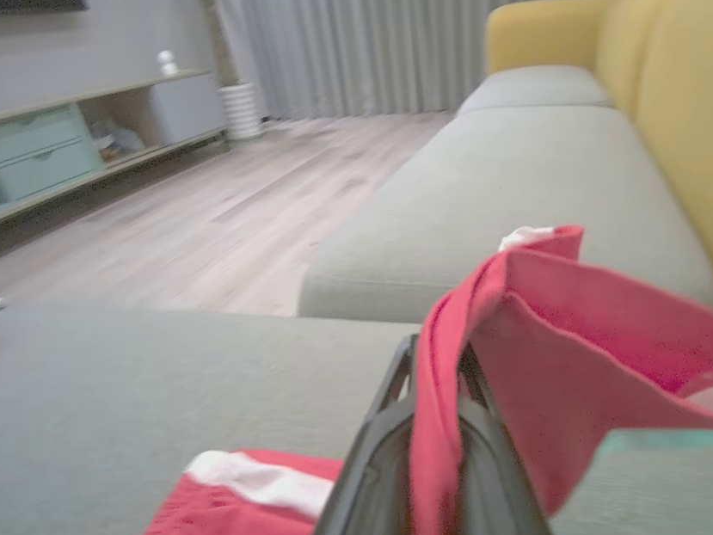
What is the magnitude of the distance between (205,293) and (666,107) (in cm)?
132.9

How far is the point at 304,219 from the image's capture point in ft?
5.87

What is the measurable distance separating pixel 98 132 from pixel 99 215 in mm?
573

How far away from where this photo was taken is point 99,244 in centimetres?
191.5

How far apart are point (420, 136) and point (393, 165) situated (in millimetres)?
661

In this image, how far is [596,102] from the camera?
4.508 feet

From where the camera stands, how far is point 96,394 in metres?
0.37

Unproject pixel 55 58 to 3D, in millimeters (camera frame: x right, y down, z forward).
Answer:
(-1523, -1063, 2487)

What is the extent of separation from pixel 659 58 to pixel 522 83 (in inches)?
32.91

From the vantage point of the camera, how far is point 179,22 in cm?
321.8

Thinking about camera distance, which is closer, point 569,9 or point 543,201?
point 543,201

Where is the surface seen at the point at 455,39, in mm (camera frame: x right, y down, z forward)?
(750, -1713, 3277)

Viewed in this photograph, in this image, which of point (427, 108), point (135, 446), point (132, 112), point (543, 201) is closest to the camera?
point (135, 446)

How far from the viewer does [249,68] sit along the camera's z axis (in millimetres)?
3883

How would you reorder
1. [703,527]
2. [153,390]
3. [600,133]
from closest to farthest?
[703,527] → [153,390] → [600,133]

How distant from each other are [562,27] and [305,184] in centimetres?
161.2

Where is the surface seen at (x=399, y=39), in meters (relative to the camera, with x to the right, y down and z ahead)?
(0.344, -1.759, 3.434)

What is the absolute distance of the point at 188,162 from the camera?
304.1 cm

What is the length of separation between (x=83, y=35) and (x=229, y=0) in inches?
57.10

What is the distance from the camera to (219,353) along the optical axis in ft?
1.31

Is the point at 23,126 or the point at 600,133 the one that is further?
the point at 23,126

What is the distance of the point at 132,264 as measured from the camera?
1.68 metres

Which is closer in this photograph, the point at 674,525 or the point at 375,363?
the point at 674,525
